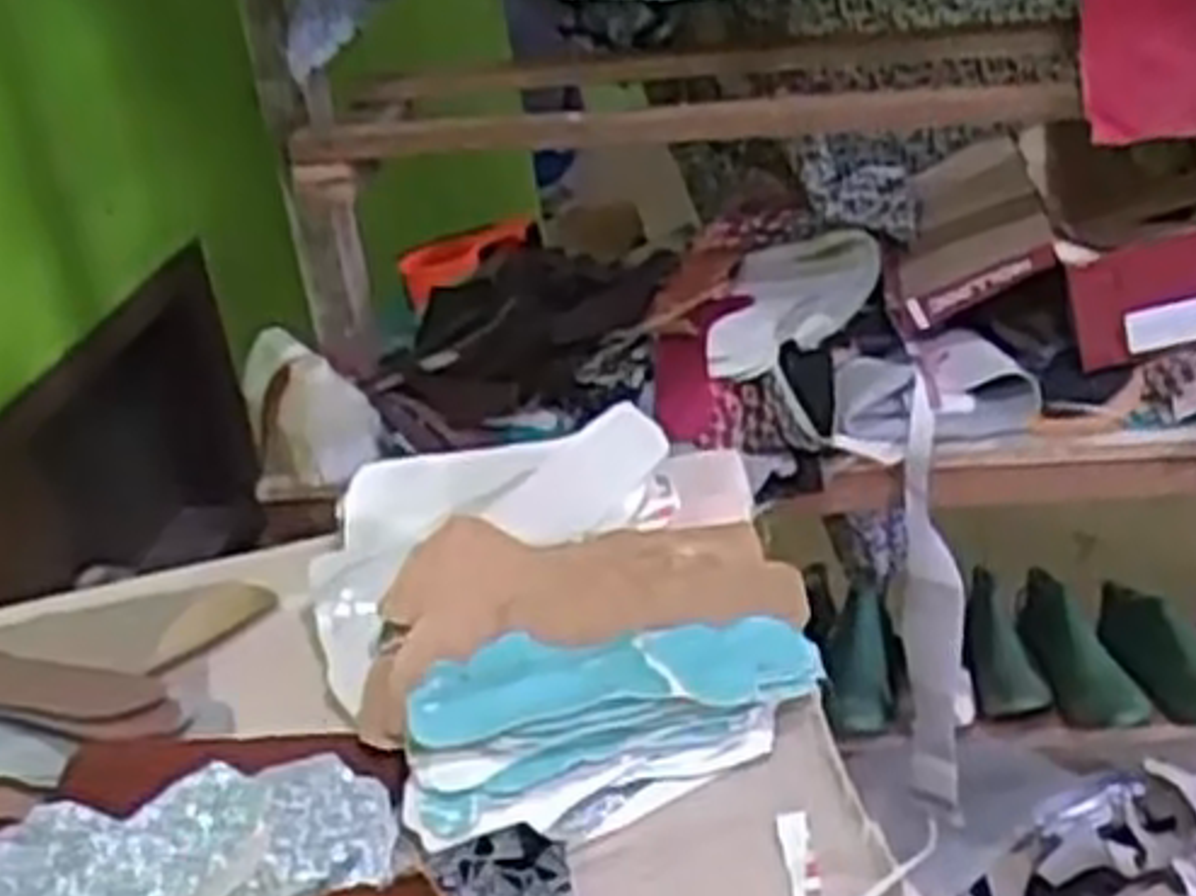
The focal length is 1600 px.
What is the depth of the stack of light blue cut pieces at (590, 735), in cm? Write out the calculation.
Edge pixels: (406, 730), (821, 688)
True size ≈ 20.6 cm
Apparent size = sqrt((821 - 406)^2 + (730 - 688)^2) = 417 px
Depth = focal length * true size / apparent size = 1600 * 20.6 / 417 = 79.0 cm
